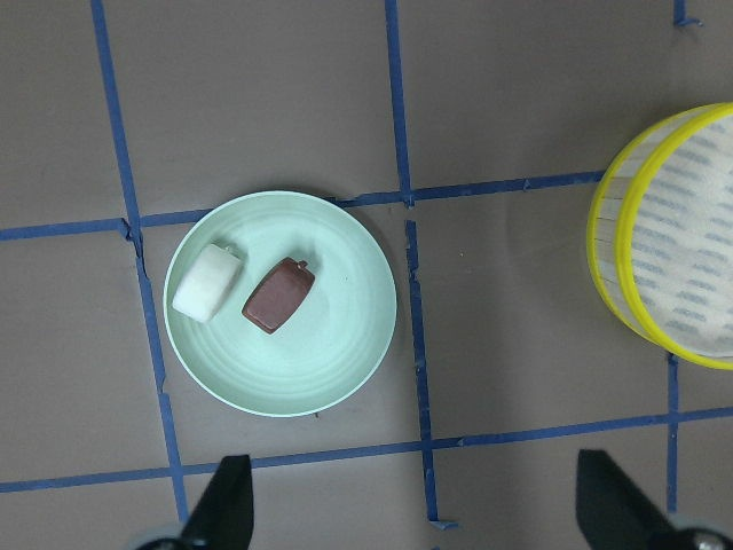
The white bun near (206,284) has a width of 38 mm.
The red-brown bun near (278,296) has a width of 38 mm.
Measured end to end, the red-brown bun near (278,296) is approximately 67 mm.
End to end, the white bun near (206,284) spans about 65 mm.
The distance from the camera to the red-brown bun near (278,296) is 438 mm.
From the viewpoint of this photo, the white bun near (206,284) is 439 mm away.
